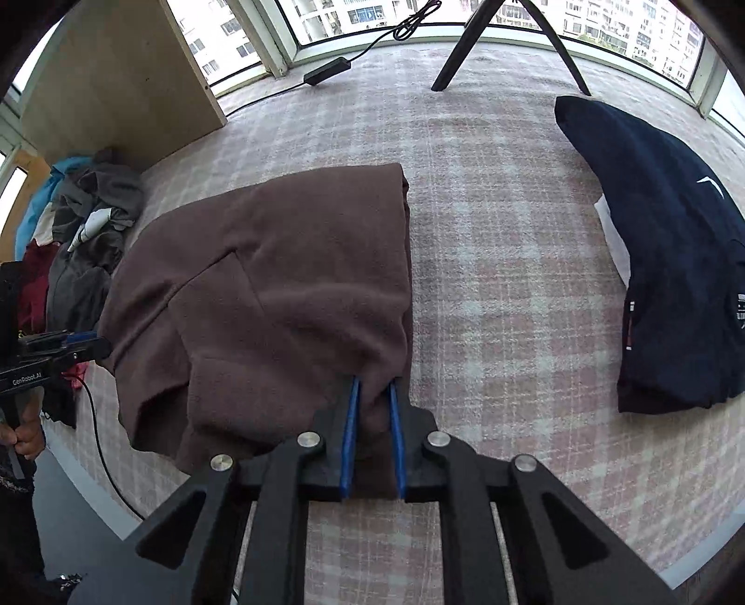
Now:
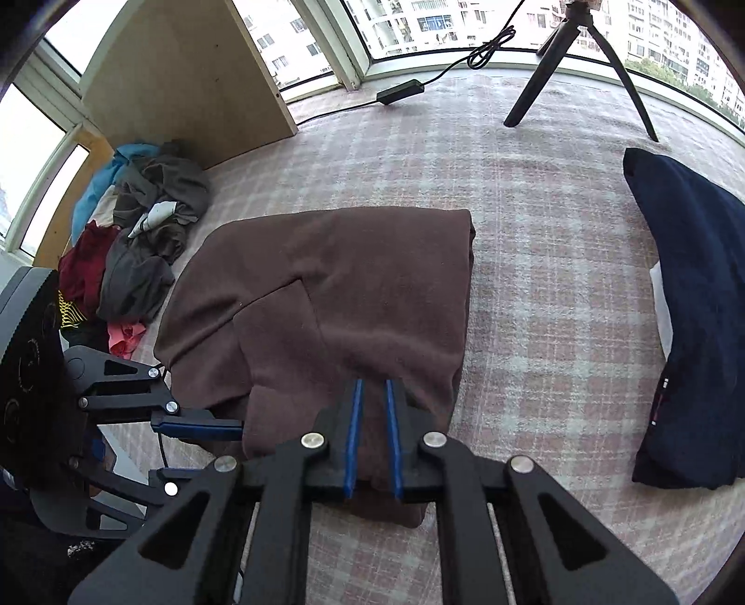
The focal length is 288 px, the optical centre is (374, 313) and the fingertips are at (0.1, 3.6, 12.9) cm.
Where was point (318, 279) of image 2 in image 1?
[251, 249]
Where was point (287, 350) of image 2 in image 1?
[226, 326]
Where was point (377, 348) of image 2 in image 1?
[319, 304]
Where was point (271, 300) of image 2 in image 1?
[205, 278]
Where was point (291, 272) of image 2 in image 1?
[223, 247]
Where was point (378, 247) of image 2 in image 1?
[309, 208]
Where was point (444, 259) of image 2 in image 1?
[377, 208]
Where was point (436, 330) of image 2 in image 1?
[377, 275]
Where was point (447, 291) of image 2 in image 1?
[384, 236]
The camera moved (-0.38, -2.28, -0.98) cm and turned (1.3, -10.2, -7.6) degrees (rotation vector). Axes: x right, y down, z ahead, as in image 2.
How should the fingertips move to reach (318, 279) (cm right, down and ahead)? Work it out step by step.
Match in image 1: (251, 249)
Lens distortion: too large to triangulate
Depth ≈ 18.5 cm
Right of the camera = (x - centre x) · depth / focal length = (318 - 374) · 18.5 / 288 = -3.6 cm
Down from the camera = (y - centre y) · depth / focal length = (279 - 313) · 18.5 / 288 = -2.2 cm
From the fingertips = (right, down, depth) - fingertips = (-3.6, -2.2, 18.5) - (0.1, 3.6, 12.9) = (-3.7, -5.8, 5.6) cm
If I closed now, would that point be between the fingertips? no
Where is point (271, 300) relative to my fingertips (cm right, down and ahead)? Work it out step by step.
Match in image 1: (205, 278)
Lens distortion: too large to triangulate
Depth ≈ 18.4 cm
Right of the camera ≈ -6.9 cm
Down from the camera ≈ -0.8 cm
From the fingertips = (right, down, depth) - fingertips = (-6.9, -0.8, 18.4) - (0.1, 3.6, 12.9) = (-7.0, -4.4, 5.5) cm
If I closed now, would that point be between the fingertips? no
